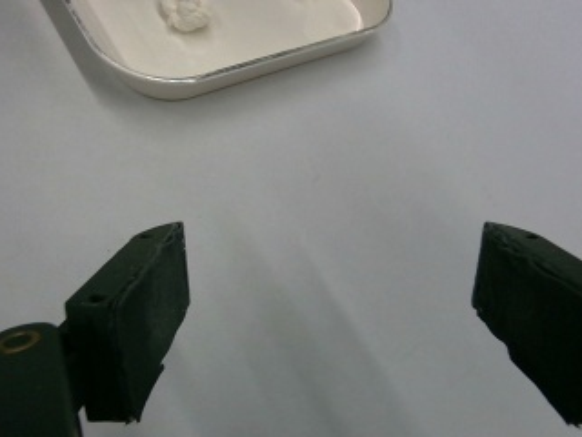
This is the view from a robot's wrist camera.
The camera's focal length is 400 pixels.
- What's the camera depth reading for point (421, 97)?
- approx. 8.1 inches
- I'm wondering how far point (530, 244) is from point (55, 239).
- approx. 5.3 inches
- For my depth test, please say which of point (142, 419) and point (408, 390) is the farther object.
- point (408, 390)
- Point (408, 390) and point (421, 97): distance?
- approx. 5.6 inches
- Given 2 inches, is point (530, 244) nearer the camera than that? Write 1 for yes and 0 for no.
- 0
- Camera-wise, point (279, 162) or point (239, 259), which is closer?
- point (239, 259)
